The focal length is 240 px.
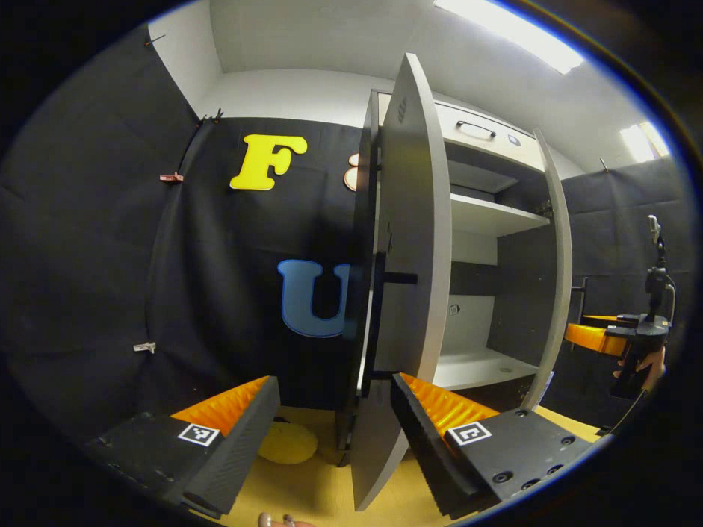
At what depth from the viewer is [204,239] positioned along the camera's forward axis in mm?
763

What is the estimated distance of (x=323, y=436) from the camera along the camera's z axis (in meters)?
0.538

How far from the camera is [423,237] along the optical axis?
0.191 metres

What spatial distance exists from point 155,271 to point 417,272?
0.919 m

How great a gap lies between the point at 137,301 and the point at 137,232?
0.914 ft

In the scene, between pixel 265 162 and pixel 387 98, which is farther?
pixel 265 162

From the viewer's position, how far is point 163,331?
2.201 feet

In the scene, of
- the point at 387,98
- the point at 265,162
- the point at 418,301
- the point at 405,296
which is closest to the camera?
the point at 418,301

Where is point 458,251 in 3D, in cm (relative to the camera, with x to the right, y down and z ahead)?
(35.9, -4.7, 74.5)

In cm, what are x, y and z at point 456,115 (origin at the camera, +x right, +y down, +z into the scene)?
(29.8, -45.8, 48.9)

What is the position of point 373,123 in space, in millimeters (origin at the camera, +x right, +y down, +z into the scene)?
(57, -357, 452)

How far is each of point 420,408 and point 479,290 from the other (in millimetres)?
757

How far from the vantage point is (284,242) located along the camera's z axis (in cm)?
84.4

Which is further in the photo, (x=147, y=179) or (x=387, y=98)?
(x=147, y=179)

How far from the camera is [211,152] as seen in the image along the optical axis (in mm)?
794

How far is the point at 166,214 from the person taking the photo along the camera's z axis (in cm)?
70.2

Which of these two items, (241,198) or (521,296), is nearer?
(521,296)

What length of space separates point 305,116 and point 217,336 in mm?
1160

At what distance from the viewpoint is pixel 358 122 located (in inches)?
38.34

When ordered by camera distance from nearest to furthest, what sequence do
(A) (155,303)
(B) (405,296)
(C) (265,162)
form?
(B) (405,296)
(A) (155,303)
(C) (265,162)

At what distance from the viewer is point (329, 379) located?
2.749 feet

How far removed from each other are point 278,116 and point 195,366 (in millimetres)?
1303

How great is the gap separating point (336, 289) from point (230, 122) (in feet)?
3.288
